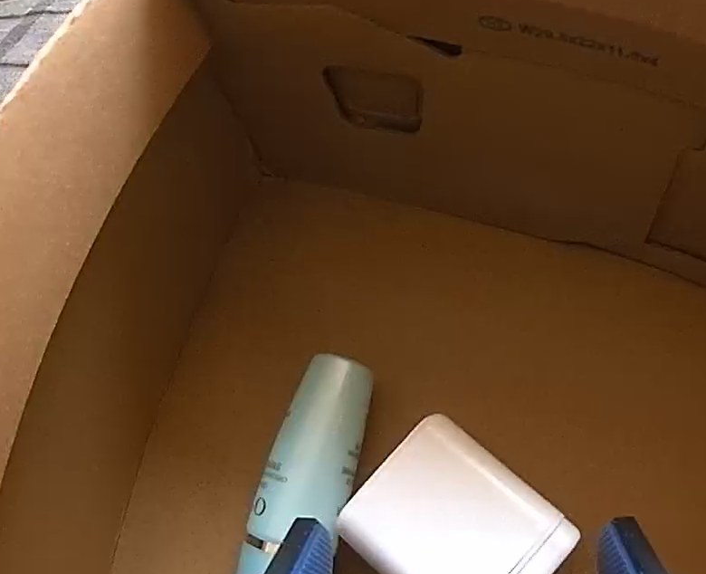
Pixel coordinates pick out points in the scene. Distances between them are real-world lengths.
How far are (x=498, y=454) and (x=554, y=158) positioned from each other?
8.6cm

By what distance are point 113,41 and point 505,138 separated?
106 millimetres

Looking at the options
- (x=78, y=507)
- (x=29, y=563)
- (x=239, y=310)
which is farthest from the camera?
(x=239, y=310)

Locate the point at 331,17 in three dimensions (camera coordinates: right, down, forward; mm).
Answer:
(-8, -68, 129)

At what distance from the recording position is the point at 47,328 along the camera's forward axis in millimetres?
118

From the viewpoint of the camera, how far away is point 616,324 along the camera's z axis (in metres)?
0.158

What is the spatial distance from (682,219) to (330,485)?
124 mm

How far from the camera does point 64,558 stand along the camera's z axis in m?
0.140

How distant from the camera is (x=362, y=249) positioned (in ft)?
0.613

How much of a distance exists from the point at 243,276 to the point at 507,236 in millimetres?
90

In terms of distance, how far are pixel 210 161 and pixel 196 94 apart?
0.024 metres

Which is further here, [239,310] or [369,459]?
[239,310]

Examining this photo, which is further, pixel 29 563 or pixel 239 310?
pixel 239 310

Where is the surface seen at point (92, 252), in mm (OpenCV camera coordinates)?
(-68, -11, 135)

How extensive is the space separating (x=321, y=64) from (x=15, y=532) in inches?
5.81

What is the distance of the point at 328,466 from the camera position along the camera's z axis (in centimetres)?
14.3

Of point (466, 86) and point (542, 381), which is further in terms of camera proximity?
point (542, 381)

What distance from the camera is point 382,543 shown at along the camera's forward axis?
125mm

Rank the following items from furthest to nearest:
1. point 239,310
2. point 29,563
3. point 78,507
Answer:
1. point 239,310
2. point 78,507
3. point 29,563

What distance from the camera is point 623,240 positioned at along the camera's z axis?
0.522 feet

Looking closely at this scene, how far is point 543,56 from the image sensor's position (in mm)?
114

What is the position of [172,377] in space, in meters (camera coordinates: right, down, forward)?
(-0.063, 0.029, 0.185)

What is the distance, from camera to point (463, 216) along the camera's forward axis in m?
0.183
